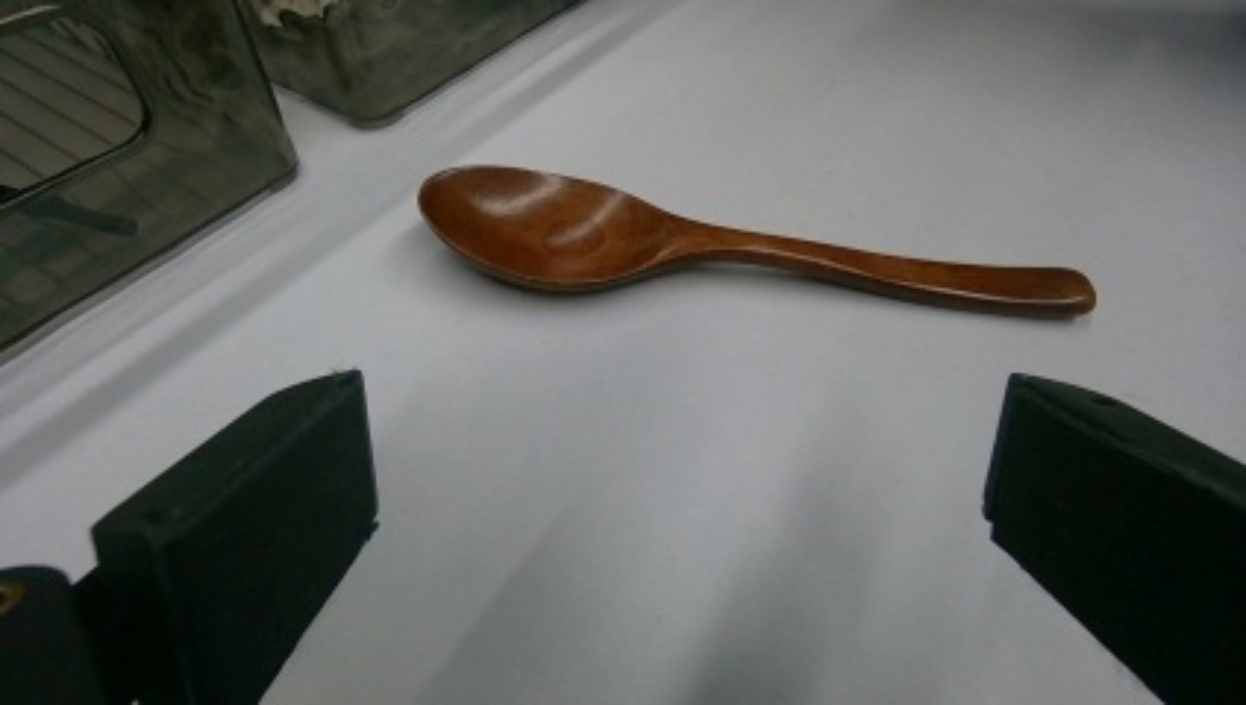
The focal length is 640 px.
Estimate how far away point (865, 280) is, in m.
0.171
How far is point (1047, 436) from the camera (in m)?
0.075
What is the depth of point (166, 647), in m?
0.052
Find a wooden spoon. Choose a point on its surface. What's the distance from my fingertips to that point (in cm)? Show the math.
Where the fingertips would meet: pixel (677, 394), depth ≈ 11.4 cm
Wooden spoon: pixel (706, 245), depth ≈ 16.9 cm
Forward = object depth - fingertip depth = 16.9 - 11.4 = 5.5 cm
Right of the fingertips ≈ 1.3 cm
Down from the fingertips ≈ -3.6 cm
Total distance = √(forward² + right² + down²) = √(5.5² + 1.3² + (-3.6)²) = 6.7 cm
